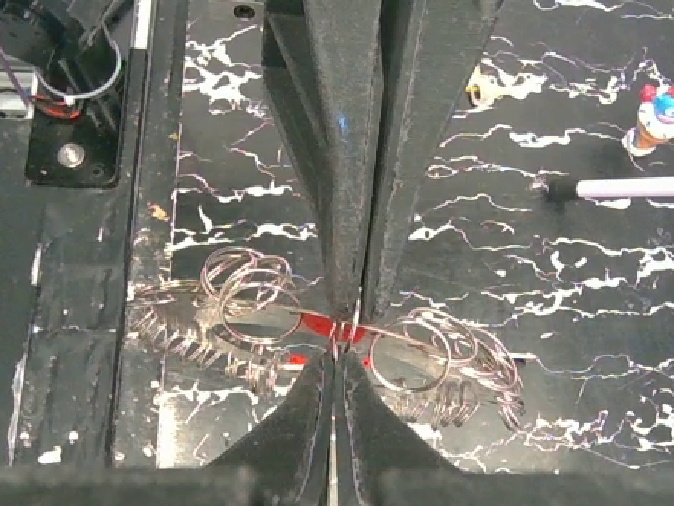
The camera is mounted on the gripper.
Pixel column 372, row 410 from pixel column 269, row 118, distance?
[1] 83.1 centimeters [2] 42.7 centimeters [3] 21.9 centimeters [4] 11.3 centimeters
[2]
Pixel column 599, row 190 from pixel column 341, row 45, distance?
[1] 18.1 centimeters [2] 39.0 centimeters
[2]
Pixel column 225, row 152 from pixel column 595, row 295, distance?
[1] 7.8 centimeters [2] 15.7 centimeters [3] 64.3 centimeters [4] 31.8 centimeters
[4]
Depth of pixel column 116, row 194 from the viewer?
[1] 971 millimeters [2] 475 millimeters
[2]
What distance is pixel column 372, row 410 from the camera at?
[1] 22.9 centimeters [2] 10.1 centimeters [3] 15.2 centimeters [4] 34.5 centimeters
[2]
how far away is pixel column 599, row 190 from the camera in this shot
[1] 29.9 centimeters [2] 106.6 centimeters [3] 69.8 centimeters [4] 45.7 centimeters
[4]
